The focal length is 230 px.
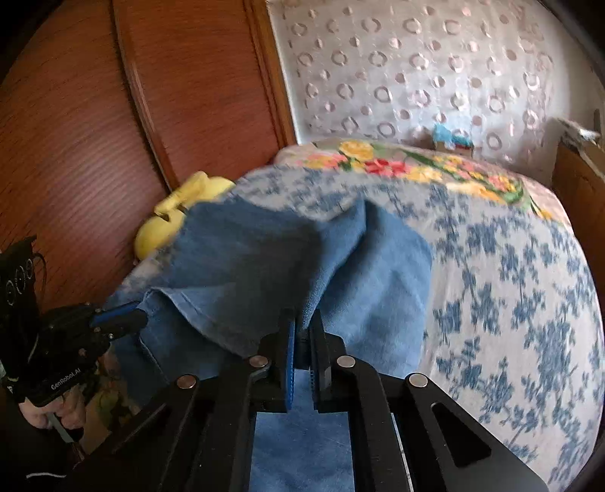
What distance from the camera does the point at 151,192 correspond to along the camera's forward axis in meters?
0.667

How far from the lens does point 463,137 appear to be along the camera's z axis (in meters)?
1.305

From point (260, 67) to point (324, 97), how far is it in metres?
1.039

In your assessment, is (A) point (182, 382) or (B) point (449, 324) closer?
(A) point (182, 382)

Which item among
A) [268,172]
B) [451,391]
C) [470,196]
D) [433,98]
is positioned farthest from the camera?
[433,98]

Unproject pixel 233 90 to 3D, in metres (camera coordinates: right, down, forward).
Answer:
(-0.286, -0.766, 0.832)

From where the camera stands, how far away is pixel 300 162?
1018 millimetres

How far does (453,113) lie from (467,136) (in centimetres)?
20.2

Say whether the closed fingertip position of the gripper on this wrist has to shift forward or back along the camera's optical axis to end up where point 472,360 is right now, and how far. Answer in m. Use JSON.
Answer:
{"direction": "forward", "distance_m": 0.030}

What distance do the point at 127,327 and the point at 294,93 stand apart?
2315 millimetres

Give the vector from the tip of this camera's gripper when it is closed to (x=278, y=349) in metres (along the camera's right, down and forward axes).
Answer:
(-0.009, -0.003, -0.040)

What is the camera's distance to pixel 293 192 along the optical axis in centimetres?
43.7

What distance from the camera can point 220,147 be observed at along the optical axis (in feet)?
2.919

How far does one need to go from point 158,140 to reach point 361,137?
1.731 meters

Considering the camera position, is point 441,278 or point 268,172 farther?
point 268,172

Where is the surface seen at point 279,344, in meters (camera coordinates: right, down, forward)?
(-0.007, 0.033, 0.093)

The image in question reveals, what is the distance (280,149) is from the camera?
121.2 cm

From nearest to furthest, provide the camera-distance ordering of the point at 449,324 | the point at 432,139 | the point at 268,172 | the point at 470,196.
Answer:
the point at 449,324
the point at 470,196
the point at 268,172
the point at 432,139

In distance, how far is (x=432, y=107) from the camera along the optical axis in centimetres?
132.7

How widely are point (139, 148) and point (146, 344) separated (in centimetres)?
69.5

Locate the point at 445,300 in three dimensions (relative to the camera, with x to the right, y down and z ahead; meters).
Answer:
(0.152, 0.038, 0.212)

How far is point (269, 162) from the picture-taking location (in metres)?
1.176

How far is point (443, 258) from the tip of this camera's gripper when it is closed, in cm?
21.8

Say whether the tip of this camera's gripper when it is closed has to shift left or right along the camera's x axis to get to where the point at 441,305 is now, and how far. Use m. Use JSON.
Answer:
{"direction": "right", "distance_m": 0.144}

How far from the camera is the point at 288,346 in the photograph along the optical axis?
0.091 m

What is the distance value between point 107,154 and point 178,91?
0.357 m

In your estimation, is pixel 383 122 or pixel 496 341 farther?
pixel 383 122
